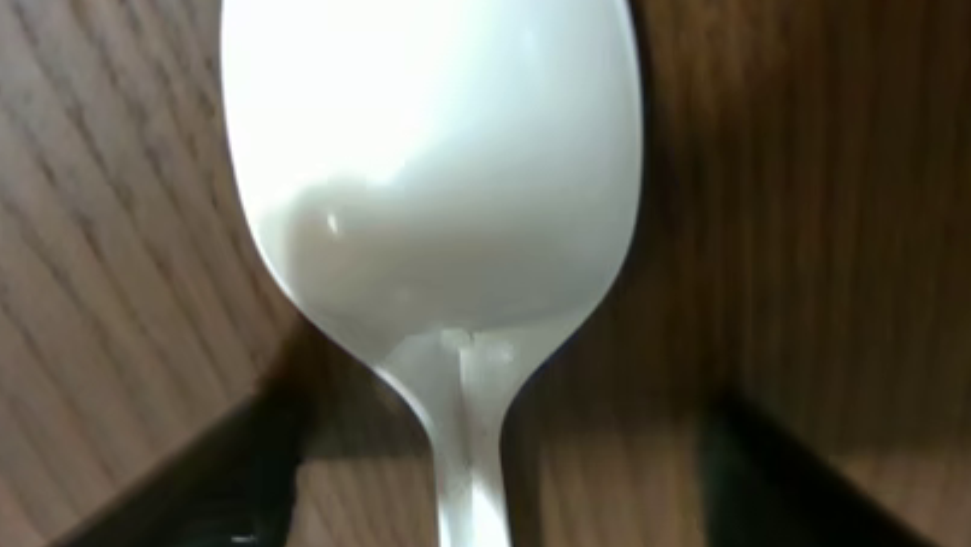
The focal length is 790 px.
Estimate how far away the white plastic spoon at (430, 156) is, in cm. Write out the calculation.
True span ≈ 3.8 cm
Edge pixels: (232, 156), (642, 156)
Span in the image = 642 - 232 = 410 px
Depth = focal length * true span / span in the image = 790 * 3.8 / 410 = 7.3 cm
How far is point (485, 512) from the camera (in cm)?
9.9
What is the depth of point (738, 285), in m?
0.084
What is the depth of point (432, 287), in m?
0.079
